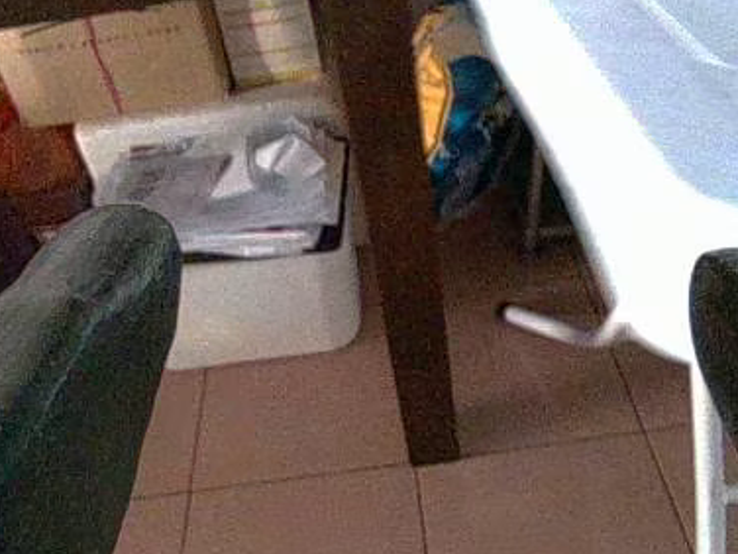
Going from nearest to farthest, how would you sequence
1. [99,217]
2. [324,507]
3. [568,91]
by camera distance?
1. [99,217]
2. [568,91]
3. [324,507]

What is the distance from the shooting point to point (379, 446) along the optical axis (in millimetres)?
987

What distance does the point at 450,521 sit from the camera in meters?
0.908

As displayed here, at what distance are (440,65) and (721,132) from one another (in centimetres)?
70.5

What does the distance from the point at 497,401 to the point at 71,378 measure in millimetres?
970

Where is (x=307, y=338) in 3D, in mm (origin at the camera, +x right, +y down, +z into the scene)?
(-82, 82, 1084)

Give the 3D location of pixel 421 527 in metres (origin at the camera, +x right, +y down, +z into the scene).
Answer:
(0.058, 0.277, 0.907)

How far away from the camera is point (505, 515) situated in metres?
0.904

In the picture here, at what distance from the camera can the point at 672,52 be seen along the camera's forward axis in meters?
0.207

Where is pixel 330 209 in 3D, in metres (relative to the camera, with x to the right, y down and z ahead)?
(-0.045, -0.081, 0.951)

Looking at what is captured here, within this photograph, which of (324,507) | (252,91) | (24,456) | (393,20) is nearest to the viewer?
(24,456)

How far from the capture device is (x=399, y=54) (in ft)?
1.963

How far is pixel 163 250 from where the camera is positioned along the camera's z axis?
3.67 inches

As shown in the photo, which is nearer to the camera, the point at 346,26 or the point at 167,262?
the point at 167,262

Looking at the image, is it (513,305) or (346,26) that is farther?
(513,305)

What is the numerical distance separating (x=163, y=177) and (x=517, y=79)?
794 millimetres

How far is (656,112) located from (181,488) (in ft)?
2.971

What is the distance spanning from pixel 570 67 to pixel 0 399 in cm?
19.8

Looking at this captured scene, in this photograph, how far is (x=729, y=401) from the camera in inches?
3.79

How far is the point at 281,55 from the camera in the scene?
1095mm

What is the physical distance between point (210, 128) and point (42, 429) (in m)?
1.055

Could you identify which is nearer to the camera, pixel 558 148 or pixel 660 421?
pixel 558 148

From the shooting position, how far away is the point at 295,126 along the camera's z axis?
1060 mm
